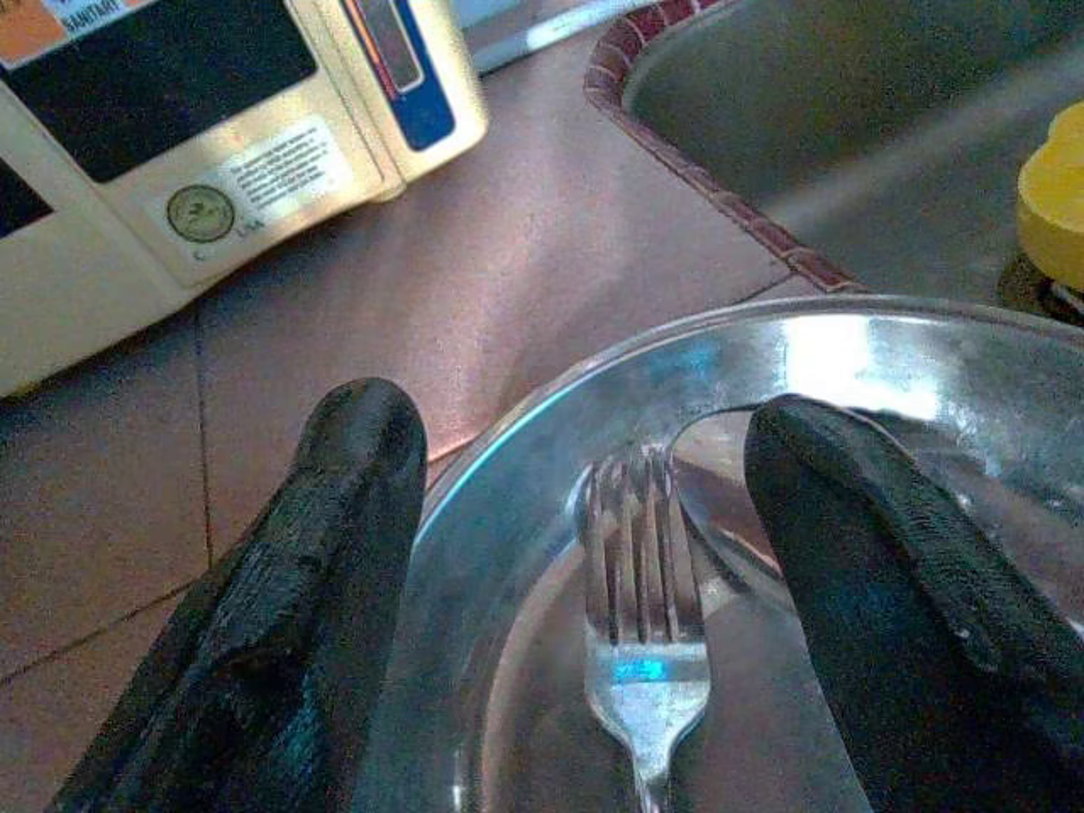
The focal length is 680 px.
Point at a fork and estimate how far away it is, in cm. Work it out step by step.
Pixel: (649, 676)
Edges: (587, 632), (702, 629)
Apparent size = √((702 - 587)² + (632 - 629)²) = 115 px
True size ≈ 2.2 cm
Depth = focal length × true size / apparent size = 680 × 2.2 / 115 = 13.0 cm
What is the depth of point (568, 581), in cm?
14.8
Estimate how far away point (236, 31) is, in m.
0.186
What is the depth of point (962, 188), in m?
0.403
